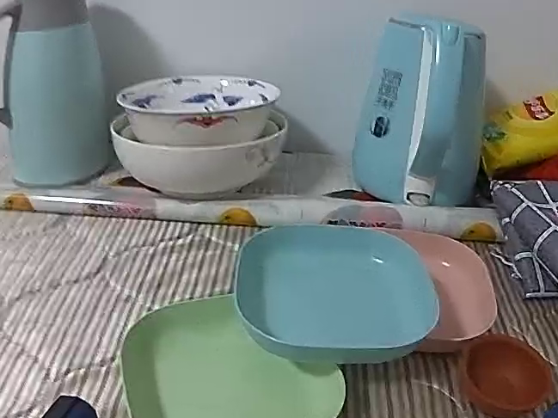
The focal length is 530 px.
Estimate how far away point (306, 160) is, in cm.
66.8
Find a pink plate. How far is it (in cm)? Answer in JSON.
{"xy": [461, 279], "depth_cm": 47.1}
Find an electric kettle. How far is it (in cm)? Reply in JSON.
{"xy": [55, 108], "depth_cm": 51.0}
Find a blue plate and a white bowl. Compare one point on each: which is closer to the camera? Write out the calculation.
Blue plate: pixel (318, 295), depth ~ 39.6 cm
White bowl: pixel (180, 119), depth ~ 47.9 cm
Depths: 39.6 < 47.9
Closer to the camera: blue plate
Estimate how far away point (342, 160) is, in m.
0.68
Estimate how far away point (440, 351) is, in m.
0.39
